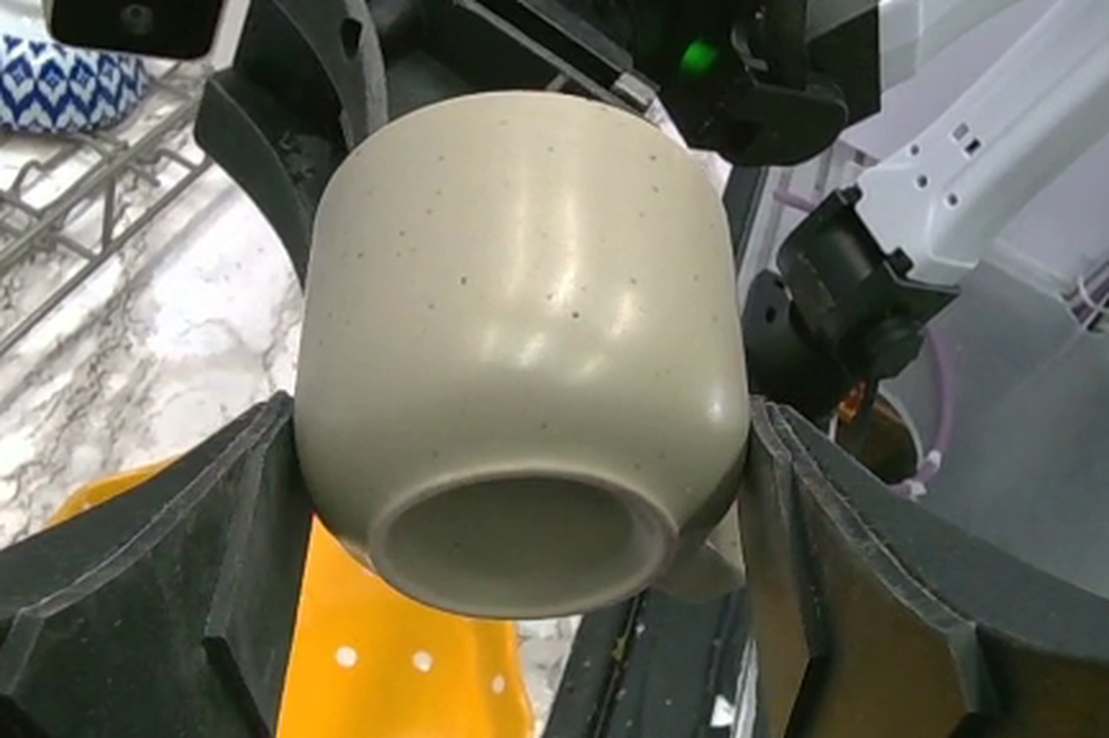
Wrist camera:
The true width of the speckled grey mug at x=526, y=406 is 57 millimetres.
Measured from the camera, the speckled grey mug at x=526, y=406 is 114 millimetres away.
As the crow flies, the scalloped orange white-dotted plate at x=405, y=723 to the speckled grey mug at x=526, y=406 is 304 millimetres.
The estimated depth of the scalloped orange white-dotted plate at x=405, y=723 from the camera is 374 millimetres.
